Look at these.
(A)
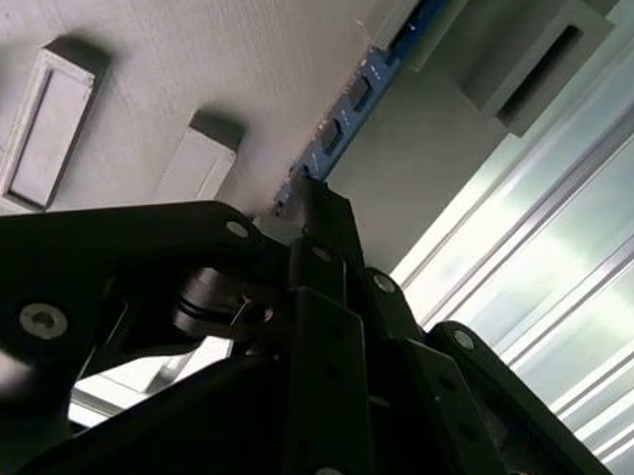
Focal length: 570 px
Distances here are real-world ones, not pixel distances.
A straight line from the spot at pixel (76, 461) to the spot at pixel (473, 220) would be 17.5 centimetres long.
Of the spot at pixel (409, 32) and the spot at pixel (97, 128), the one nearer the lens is the spot at pixel (409, 32).
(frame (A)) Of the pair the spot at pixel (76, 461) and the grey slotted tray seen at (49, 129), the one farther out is the grey slotted tray seen at (49, 129).
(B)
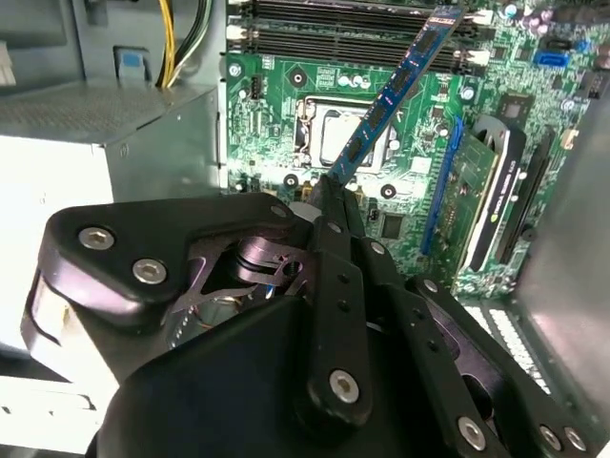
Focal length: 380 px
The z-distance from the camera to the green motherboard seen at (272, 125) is 27.2 centimetres.
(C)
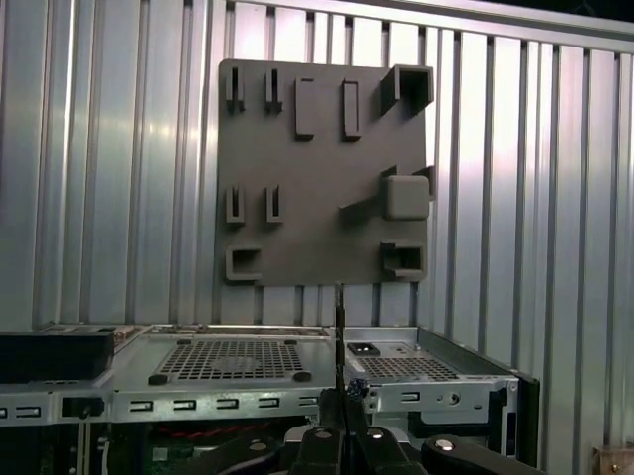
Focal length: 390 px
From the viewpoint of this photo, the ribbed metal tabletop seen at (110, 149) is 35.9 centimetres away.
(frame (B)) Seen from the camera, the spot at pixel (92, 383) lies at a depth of 6.9 centimetres.
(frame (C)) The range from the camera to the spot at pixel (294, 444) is 10.8 centimetres.
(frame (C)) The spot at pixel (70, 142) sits 35.3 centimetres from the camera.
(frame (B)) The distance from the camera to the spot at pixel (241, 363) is 6.7 centimetres.
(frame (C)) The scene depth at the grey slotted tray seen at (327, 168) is 38.4 centimetres.
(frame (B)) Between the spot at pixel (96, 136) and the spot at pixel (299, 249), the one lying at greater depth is the spot at pixel (96, 136).
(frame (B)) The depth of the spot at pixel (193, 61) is 26.4 centimetres.
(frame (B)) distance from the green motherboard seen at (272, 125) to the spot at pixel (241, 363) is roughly 22.7 centimetres
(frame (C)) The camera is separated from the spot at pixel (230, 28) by 37.9 centimetres.
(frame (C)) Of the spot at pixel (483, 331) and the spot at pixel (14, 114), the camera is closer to the spot at pixel (14, 114).
